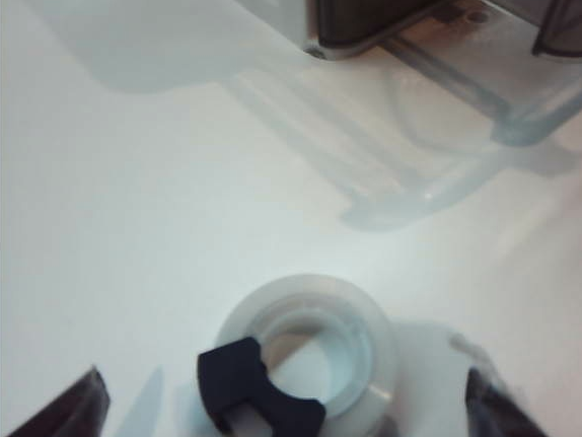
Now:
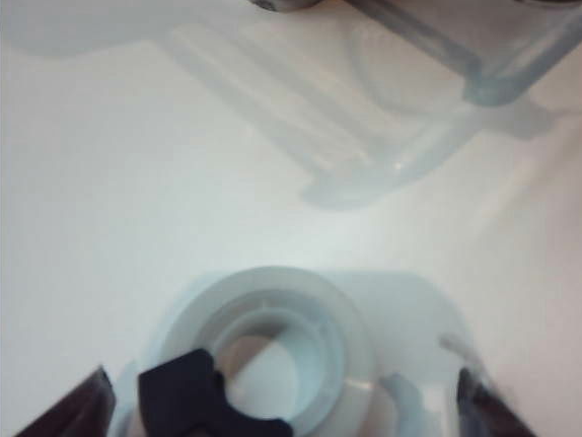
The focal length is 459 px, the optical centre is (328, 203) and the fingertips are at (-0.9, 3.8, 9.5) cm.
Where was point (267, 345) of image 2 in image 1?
[304, 343]
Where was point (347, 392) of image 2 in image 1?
[373, 385]
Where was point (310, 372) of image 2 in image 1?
[342, 367]
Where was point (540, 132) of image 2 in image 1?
[563, 171]
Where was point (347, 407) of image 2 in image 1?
[372, 397]
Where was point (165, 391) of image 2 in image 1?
[220, 370]
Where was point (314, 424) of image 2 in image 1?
[344, 408]
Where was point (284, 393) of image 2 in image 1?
[318, 384]
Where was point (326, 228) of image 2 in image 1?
[361, 246]
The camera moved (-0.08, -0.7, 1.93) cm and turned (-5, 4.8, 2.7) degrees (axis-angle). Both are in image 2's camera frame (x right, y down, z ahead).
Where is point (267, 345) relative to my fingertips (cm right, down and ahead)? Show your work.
Same point in image 1: (304, 343)
Lens distortion: small
Corrected for the turn = (304, 343) rotated by (5, -4.8, -2.7) degrees = (272, 303)
Shift in y = 303 - 345 = -42 px
Pixels from centre = 303 - 203 = 100 px
Depth = (focal length * move down - pixels from centre * move ahead) / shift = (459 * (-0.7) - 100 * 1.93) / (-42) = (-321.3 - 193) / (-42) = -514.3 / (-42) = 12.2 cm
Right of the camera = (x - centre x) * depth / focal length = (267 - 328) * 12.2 / 459 = -1.6 cm
Down from the camera = (y - centre y) * depth / focal length = (345 - 203) * 12.2 / 459 = 3.8 cm
Offset = (right, down, depth) - fingertips = (-1.6, 3.8, 12.2) - (-0.9, 3.8, 9.5) = (-0.7, 0.0, 2.7) cm
Between the fingers? no
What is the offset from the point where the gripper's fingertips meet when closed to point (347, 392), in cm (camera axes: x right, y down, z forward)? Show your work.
Same point in image 1: (373, 385)
Lens distortion: small
Corrected for the turn = (373, 385) rotated by (5, -4.8, -2.7) degrees = (341, 338)
Shift in y = 338 - 392 = -54 px
Pixels from centre = 338 - 203 = 135 px
Depth = (focal length * move down - pixels from centre * move ahead) / shift = (459 * (-0.7) - 135 * 1.93) / (-54) = (-321.3 - 260.55) / (-54) = -581.85 / (-54) = 10.8 cm
Right of the camera = (x - centre x) * depth / focal length = (347 - 328) * 10.8 / 459 = 0.4 cm
Down from the camera = (y - centre y) * depth / focal length = (392 - 203) * 10.8 / 459 = 4.4 cm
Offset = (right, down, depth) - fingertips = (0.4, 4.4, 10.8) - (-0.9, 3.8, 9.5) = (1.3, 0.6, 1.3) cm
Between the fingers? maybe
